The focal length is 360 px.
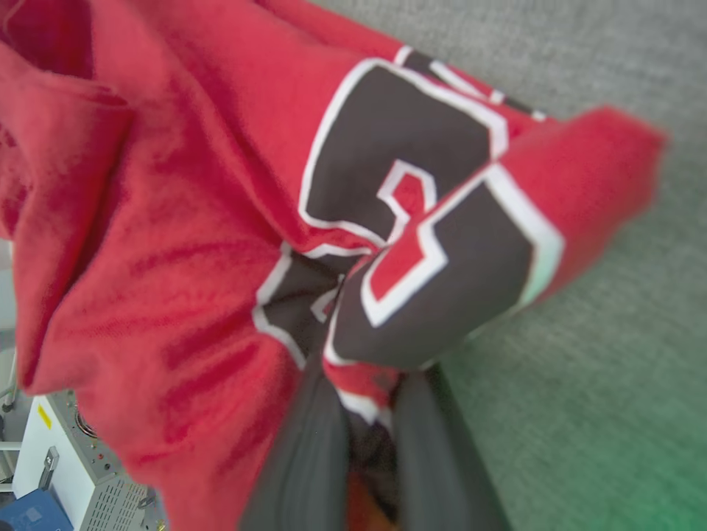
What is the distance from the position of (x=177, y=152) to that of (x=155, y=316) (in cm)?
4.4

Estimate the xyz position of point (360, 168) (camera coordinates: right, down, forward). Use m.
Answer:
(0.002, -0.022, 0.080)

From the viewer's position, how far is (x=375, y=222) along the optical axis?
0.275 feet

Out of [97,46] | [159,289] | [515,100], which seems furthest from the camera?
[97,46]

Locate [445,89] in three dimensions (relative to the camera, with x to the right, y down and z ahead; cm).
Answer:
(1.9, -3.6, 7.2)

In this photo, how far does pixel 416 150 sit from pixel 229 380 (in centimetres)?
6.7

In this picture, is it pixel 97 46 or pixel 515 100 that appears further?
pixel 97 46

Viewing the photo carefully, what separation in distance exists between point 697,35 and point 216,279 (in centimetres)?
10.5

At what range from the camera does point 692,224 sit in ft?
0.184

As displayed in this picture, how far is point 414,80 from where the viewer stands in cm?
7.4

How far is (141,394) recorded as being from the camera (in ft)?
0.279

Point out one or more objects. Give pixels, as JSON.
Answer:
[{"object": "white vented box", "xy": [70, 471]}]

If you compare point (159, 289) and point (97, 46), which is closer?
point (159, 289)

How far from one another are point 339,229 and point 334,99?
0.029m

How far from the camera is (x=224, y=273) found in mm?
89

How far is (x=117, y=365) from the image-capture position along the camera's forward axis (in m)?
0.089

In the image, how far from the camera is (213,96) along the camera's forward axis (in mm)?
100

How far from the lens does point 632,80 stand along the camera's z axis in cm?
5.9
